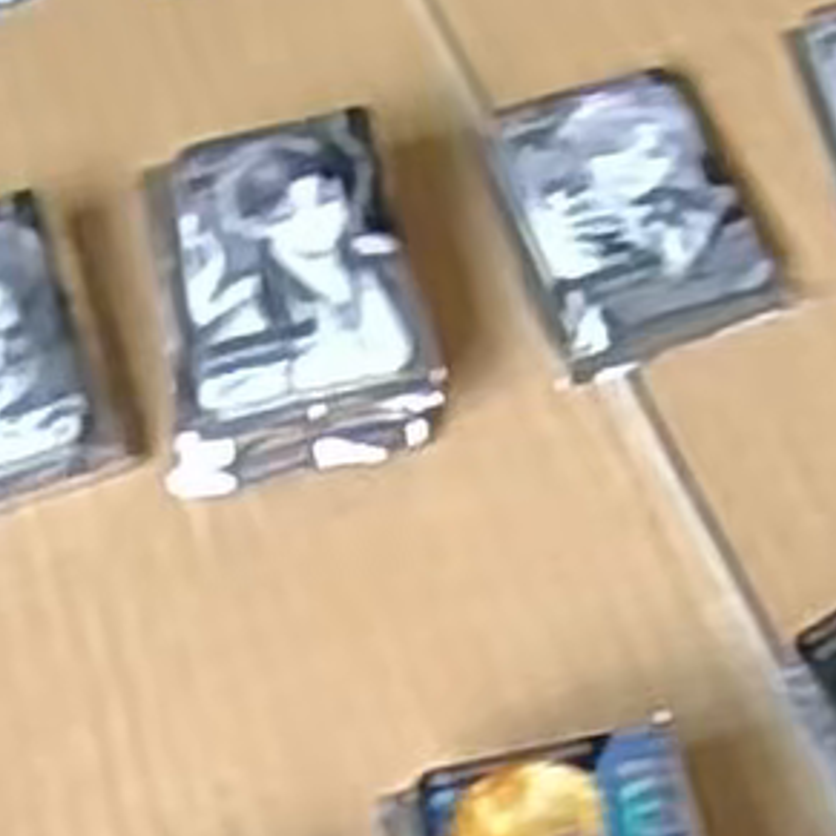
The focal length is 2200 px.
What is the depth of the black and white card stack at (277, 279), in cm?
55.3
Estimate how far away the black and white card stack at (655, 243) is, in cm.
57.7
